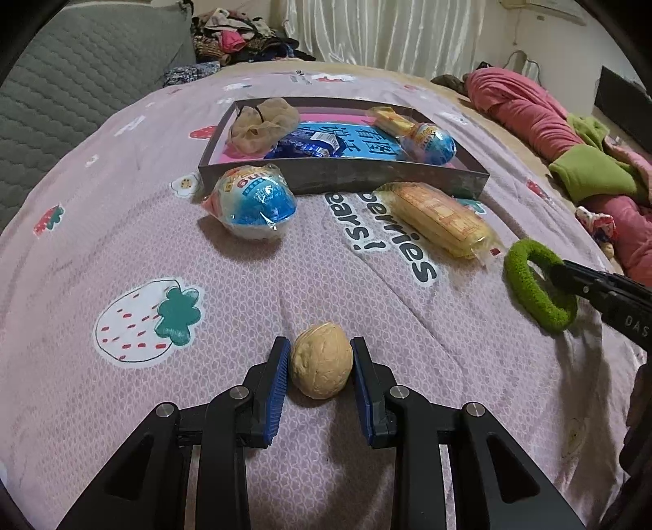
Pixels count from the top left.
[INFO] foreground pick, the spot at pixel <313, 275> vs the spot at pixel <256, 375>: The spot at pixel <256, 375>
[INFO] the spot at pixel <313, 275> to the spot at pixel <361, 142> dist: 22 cm
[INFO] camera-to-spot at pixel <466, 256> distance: 15 cm
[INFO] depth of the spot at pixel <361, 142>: 29 cm
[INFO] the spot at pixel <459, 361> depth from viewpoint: 12 cm
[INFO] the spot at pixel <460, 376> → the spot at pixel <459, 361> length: 1 cm
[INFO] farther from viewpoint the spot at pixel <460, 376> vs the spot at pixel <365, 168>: The spot at pixel <365, 168>
